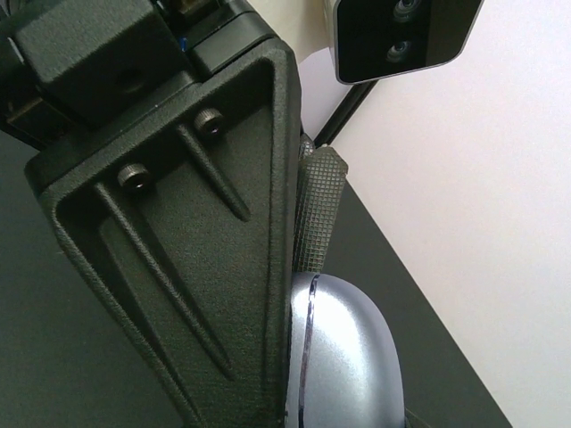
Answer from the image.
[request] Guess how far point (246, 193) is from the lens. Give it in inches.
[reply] Approximately 3.5 in.
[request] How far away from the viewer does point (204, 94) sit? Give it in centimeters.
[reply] Approximately 8.7 cm.
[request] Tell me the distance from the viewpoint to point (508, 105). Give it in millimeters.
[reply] Approximately 641 mm.
